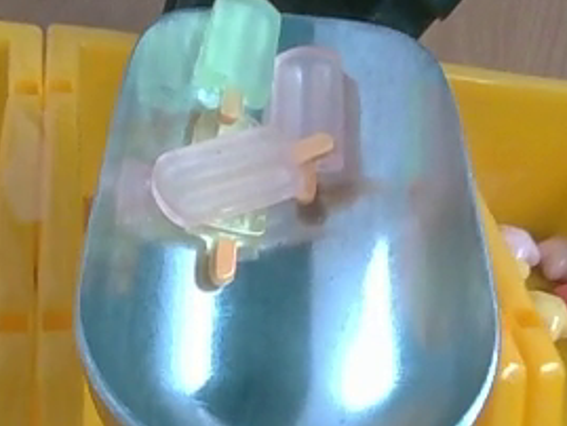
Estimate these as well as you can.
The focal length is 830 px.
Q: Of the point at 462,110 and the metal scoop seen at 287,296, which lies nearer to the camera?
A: the metal scoop seen at 287,296
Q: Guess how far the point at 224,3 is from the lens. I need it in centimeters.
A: approximately 14.9 centimeters
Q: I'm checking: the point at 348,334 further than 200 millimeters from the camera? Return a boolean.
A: false
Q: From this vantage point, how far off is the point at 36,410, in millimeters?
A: approximately 181 millimeters
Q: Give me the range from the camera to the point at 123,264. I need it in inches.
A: approximately 4.6 inches
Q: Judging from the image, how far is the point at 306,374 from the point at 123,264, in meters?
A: approximately 0.030 meters
